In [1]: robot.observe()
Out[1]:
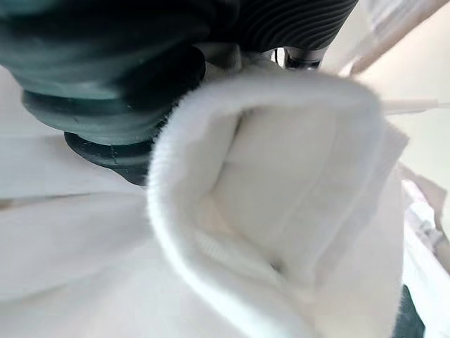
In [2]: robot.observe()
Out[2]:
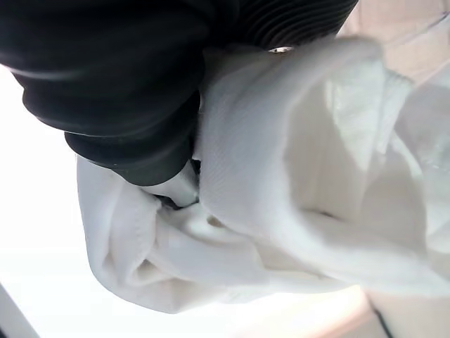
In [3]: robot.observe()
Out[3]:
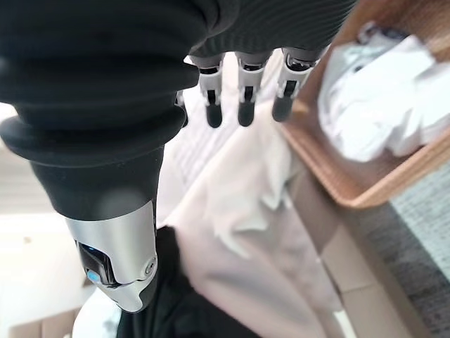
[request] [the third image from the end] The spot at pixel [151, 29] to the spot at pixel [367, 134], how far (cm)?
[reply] 6.2 cm
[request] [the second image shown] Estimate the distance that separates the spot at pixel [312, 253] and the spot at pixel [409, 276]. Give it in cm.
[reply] 4.7 cm
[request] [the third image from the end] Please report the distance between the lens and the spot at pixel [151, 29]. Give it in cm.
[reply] 3.9 cm
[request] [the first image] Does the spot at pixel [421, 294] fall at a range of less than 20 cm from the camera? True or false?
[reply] false
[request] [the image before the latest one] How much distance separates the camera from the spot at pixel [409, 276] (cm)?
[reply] 9.1 cm
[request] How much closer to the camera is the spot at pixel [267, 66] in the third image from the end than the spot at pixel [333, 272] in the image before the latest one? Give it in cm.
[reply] 2.7 cm
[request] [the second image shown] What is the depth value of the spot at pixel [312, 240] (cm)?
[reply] 8.0 cm
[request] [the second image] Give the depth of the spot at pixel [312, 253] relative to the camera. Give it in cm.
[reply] 8.3 cm
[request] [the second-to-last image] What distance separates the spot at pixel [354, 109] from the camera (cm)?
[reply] 7.1 cm
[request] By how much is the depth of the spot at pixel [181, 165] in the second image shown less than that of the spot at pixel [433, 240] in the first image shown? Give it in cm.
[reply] 30.3 cm
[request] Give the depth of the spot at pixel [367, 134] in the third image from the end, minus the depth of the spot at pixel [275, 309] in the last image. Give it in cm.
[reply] -29.6 cm
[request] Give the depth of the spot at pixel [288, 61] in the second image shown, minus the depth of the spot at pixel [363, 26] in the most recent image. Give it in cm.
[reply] -35.5 cm
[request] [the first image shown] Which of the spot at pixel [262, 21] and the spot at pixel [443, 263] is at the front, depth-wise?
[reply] the spot at pixel [262, 21]
